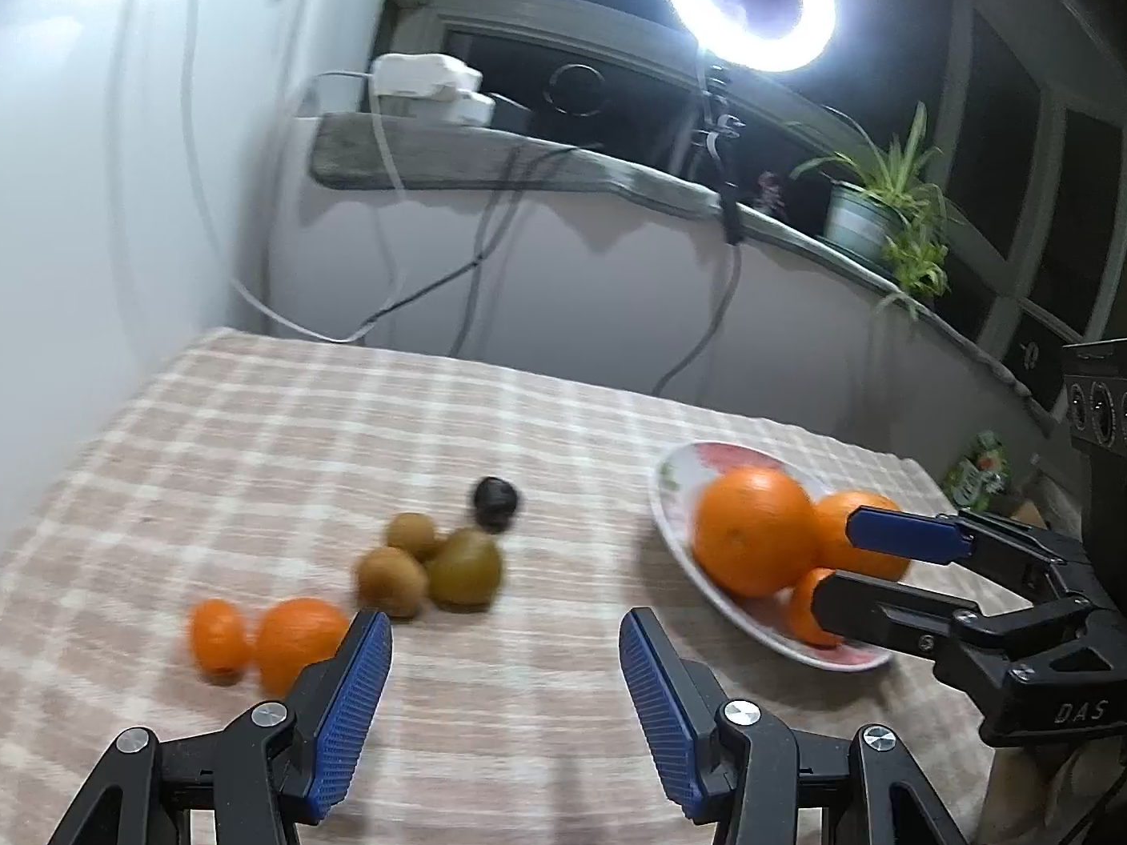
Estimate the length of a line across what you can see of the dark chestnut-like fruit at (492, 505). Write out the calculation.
True size ≈ 2.4 cm
Edges: (470, 497), (516, 514)
Apparent size = √((516 − 470)² + (514 − 497)²) = 49 px
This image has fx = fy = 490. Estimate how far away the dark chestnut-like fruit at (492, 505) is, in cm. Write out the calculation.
Depth = focal length × true size ÷ apparent size = 490 × 2.4 ÷ 49 = 24.0 cm
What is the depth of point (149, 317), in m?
0.273
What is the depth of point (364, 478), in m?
0.253
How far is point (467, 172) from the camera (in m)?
0.412
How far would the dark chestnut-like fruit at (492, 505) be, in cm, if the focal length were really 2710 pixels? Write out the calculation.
Depth = focal length × true size ÷ apparent size = 2710 × 2.4 ÷ 49 = 132.7 cm
